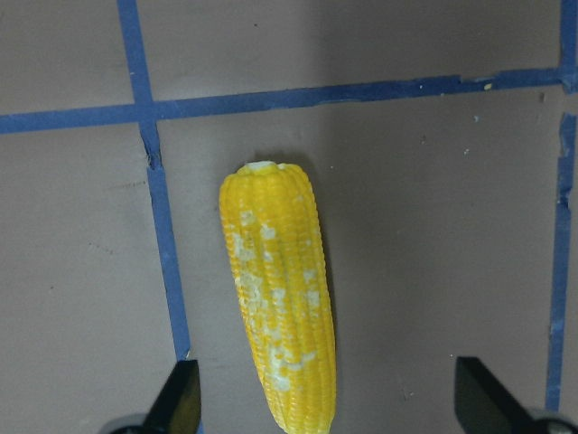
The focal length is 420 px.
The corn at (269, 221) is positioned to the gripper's left.
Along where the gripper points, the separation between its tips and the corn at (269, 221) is 3.6 centimetres.
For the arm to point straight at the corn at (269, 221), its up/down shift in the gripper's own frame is 5.3 centimetres up.
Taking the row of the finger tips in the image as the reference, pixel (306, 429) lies below it.
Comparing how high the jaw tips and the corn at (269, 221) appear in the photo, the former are lower.
